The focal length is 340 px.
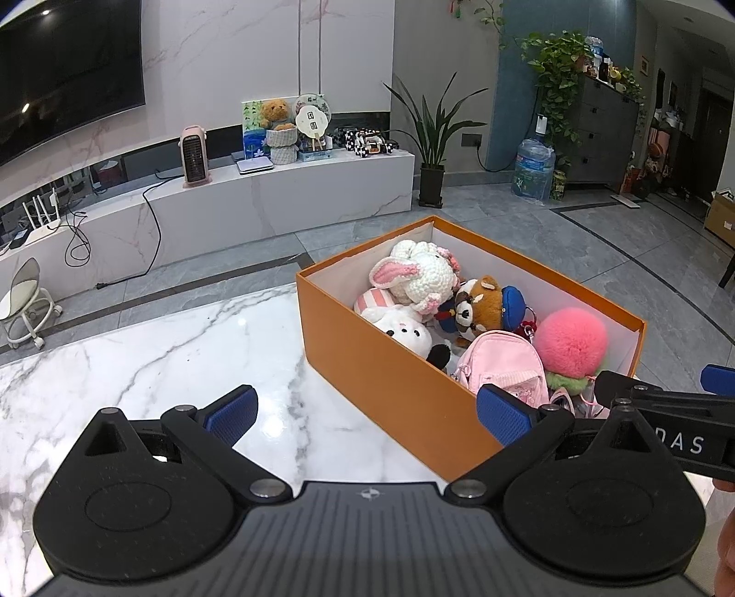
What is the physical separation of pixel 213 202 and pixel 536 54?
2184 mm

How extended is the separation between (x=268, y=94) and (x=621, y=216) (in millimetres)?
2543

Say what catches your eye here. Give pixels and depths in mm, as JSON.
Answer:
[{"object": "pink-striped toy", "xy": [379, 299], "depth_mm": 368}, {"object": "orange box", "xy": [381, 368], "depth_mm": 271}, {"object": "white marble table", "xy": [138, 358], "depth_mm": 368}]

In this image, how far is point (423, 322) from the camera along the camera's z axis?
38.1 cm

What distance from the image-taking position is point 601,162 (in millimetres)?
2160

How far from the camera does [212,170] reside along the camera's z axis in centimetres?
136.1

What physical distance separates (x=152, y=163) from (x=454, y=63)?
1696 millimetres

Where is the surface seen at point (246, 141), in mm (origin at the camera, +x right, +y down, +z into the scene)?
(-565, -760, 1380)

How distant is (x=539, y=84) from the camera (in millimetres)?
1820

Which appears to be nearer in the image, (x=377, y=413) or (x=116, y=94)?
(x=377, y=413)

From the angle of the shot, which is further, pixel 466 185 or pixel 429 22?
pixel 466 185

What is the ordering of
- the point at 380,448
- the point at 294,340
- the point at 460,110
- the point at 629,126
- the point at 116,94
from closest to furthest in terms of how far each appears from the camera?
the point at 380,448
the point at 294,340
the point at 116,94
the point at 460,110
the point at 629,126

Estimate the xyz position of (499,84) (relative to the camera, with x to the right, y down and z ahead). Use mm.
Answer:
(840, -1434, 1757)

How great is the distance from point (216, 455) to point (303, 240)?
4.742ft

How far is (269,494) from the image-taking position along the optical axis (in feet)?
0.20

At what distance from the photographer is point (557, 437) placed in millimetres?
77

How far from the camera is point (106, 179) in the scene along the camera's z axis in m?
1.17

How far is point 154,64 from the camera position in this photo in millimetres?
962
